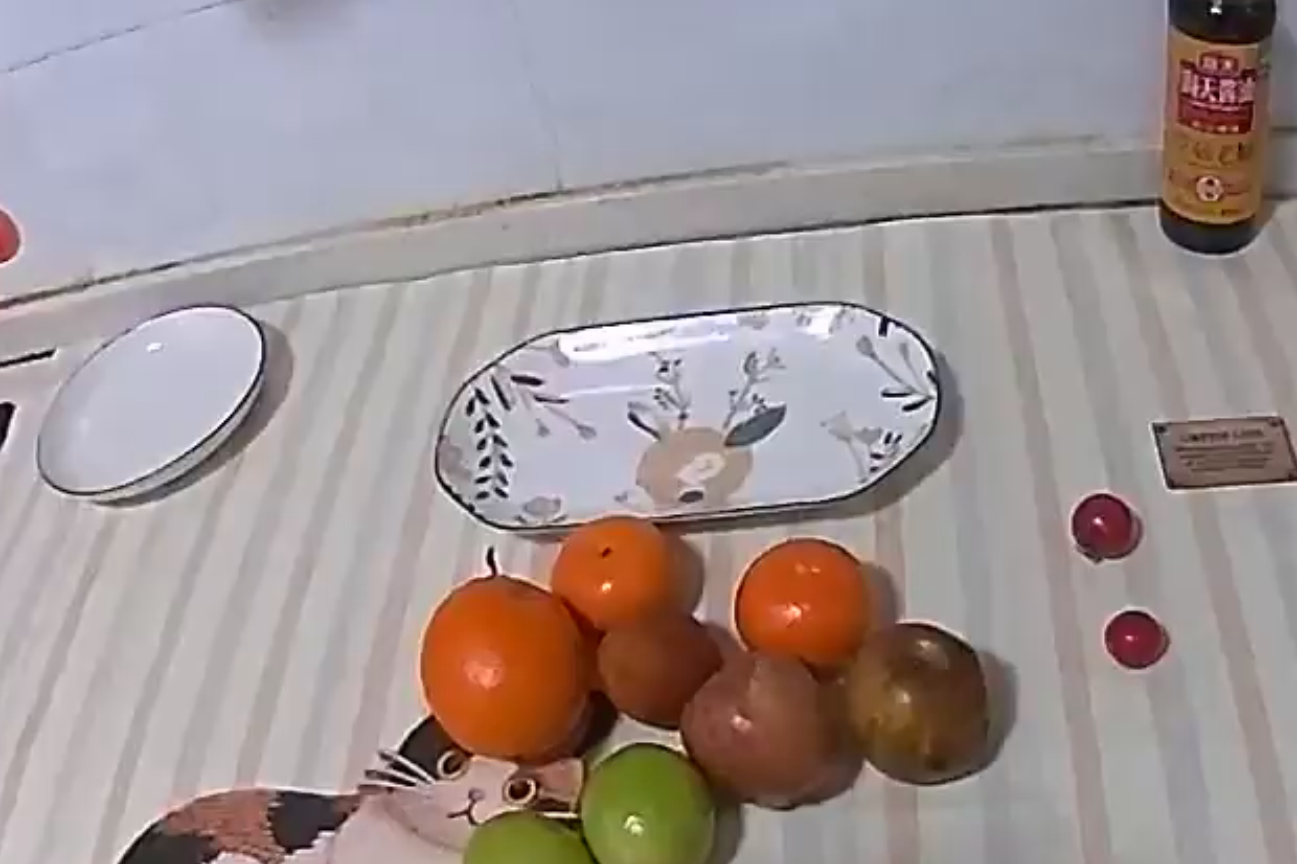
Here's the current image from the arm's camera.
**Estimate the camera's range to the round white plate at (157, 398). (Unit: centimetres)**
About 79.2 cm.

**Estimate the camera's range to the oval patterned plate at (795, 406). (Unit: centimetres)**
About 71.1 cm.

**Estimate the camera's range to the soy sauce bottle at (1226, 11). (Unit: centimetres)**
About 65.0 cm.

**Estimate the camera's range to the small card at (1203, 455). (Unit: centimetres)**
About 66.8 cm.

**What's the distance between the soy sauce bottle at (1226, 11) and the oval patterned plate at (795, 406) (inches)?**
My estimate is 13.0 in.

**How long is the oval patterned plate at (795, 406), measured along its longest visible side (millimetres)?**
It's about 281 mm long.

